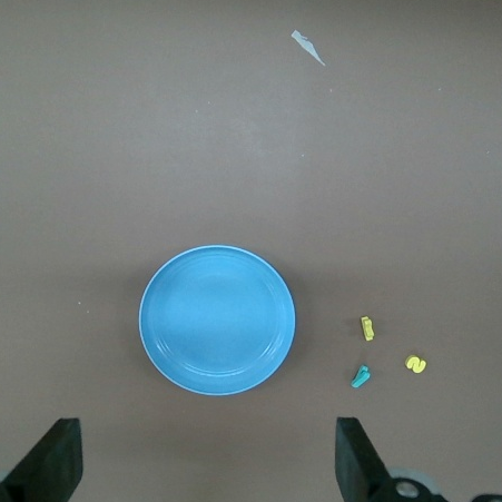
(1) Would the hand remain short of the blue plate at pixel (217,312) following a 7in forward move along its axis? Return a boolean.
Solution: true
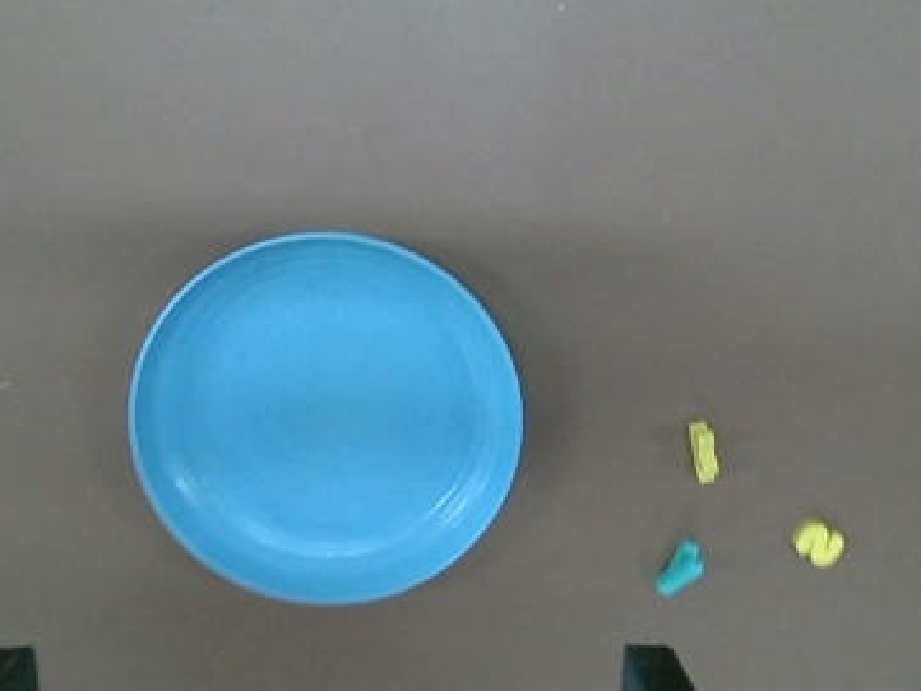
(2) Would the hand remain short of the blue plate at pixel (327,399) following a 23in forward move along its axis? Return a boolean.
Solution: false
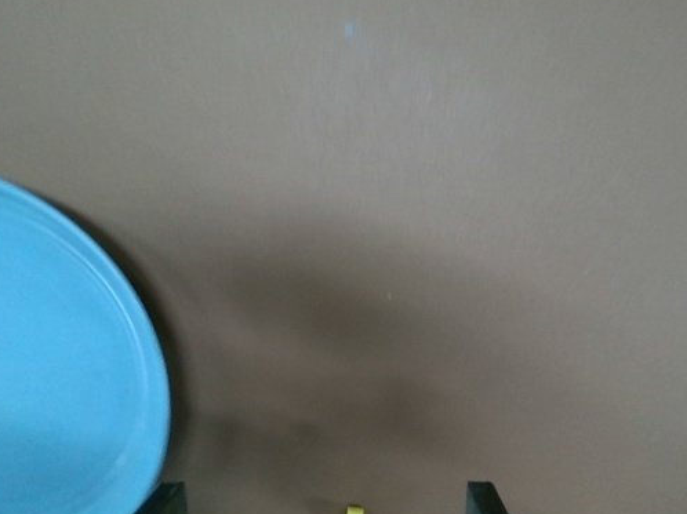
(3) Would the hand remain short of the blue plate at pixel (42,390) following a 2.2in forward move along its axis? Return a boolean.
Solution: true
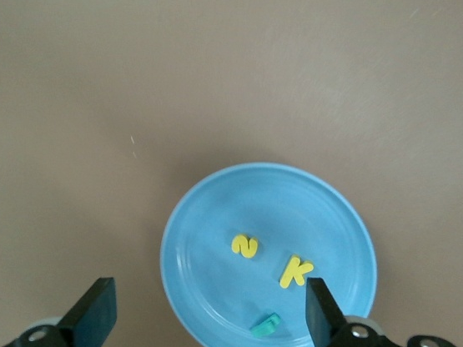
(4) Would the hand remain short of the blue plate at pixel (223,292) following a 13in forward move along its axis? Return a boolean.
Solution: false
